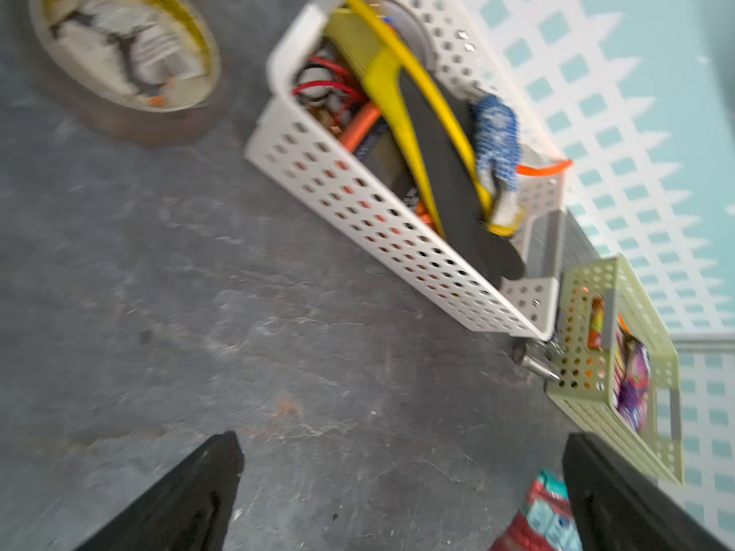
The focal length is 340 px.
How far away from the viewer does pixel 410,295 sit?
Roughly 31.9 centimetres.
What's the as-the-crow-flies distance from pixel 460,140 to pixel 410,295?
Roughly 13.6 centimetres.
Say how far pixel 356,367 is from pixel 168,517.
Roughly 20.4 centimetres.
